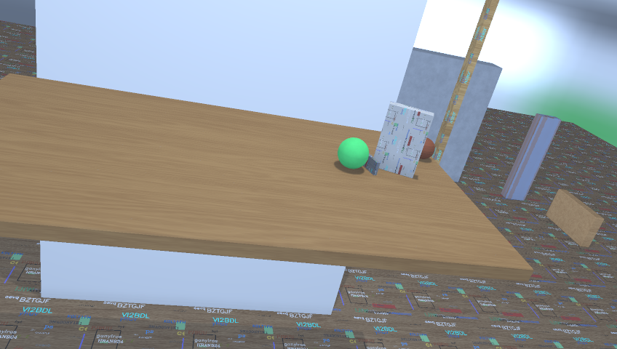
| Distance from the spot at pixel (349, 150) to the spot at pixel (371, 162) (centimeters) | 7.2 centimeters |
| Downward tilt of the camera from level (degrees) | 25 deg |
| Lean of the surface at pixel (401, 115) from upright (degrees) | 0 deg |
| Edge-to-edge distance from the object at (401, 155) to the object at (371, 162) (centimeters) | 1.3 centimeters |
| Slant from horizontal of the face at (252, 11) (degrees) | 90 deg |
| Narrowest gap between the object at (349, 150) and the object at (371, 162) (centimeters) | 0.6 centimeters |
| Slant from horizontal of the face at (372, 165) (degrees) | 90 deg |
